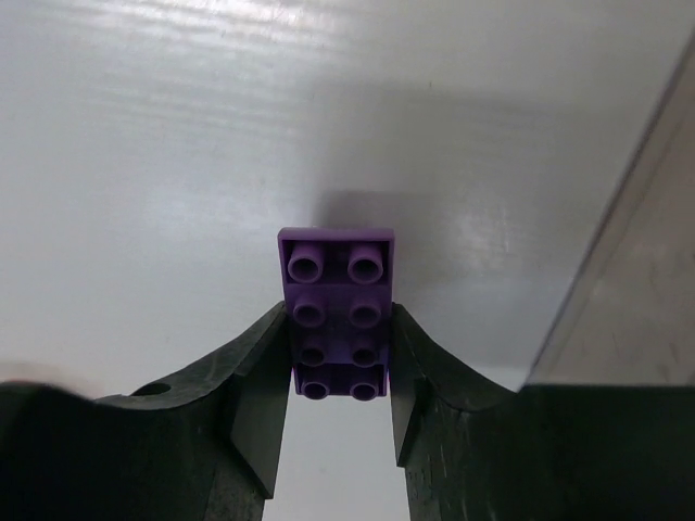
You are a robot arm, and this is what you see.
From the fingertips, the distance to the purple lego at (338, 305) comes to 0.024 m.
